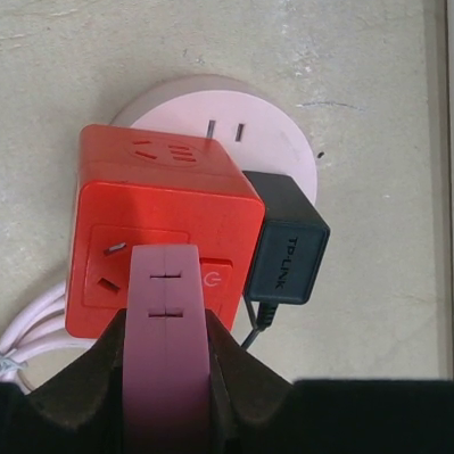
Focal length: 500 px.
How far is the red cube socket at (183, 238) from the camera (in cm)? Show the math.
True span ≈ 5.8 cm
Edges: (74, 229), (255, 245)
Apparent span = √((255 - 74)² + (245 - 229)²) = 182 px
Depth = focal length · true span / apparent span = 500 · 5.8 / 182 = 15.9 cm
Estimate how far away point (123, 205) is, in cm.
14.9
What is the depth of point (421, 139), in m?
0.257
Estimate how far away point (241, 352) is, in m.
0.097
